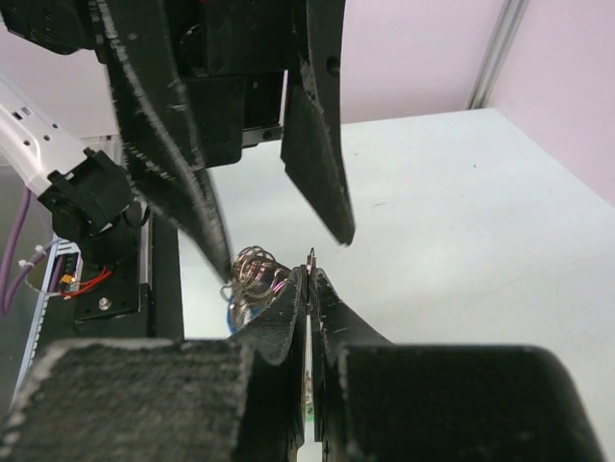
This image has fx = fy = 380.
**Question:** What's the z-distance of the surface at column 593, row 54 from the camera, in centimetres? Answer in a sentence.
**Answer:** Relative to the camera, the surface at column 593, row 54 sits at a depth of 61.9 cm.

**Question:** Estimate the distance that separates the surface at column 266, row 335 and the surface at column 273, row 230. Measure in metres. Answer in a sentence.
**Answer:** The distance separating the surface at column 266, row 335 and the surface at column 273, row 230 is roughly 0.483 m.

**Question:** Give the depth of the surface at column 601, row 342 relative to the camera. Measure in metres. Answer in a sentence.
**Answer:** The camera is separated from the surface at column 601, row 342 by 0.460 m.

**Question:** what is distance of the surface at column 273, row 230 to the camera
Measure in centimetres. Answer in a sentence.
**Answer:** The distance from the camera to the surface at column 273, row 230 is 56.2 cm.

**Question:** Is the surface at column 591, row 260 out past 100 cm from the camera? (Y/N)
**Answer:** N

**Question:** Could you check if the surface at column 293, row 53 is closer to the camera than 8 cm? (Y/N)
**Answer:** N

